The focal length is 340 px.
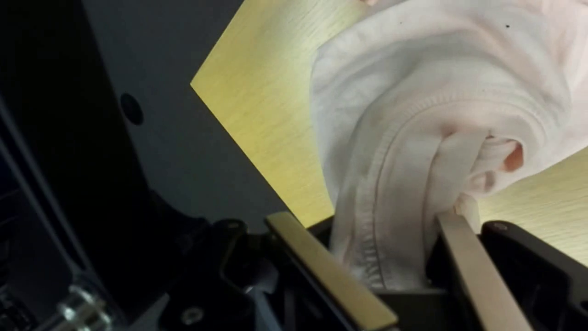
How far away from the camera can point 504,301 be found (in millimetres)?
77

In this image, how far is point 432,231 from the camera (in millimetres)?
118

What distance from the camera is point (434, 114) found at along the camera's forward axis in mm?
119

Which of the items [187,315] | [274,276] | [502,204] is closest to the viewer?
[187,315]

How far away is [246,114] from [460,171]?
293mm

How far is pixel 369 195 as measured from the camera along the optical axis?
0.121 m

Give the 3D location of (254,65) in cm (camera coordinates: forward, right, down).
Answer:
(34.4, -4.2, -10.5)

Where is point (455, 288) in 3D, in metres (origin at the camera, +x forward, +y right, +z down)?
(0.087, 0.041, 0.031)

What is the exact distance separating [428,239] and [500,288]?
0.038m

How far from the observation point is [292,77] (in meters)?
0.326

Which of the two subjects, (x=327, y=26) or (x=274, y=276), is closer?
(x=274, y=276)

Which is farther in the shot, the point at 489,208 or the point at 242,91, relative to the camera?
the point at 242,91

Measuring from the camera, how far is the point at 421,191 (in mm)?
117

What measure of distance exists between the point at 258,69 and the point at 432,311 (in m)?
0.303

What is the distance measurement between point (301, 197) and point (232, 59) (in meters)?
0.172

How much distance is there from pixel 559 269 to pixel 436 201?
39 mm

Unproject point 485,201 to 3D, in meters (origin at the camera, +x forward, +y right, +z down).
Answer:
(0.283, 0.159, 0.029)

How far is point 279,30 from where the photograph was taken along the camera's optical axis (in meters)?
0.311

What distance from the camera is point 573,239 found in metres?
0.263

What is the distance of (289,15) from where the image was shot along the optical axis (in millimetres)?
298

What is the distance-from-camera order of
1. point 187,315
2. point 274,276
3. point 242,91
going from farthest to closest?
1. point 242,91
2. point 274,276
3. point 187,315

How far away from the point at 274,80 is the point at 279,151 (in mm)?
81

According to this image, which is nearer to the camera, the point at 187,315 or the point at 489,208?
the point at 187,315
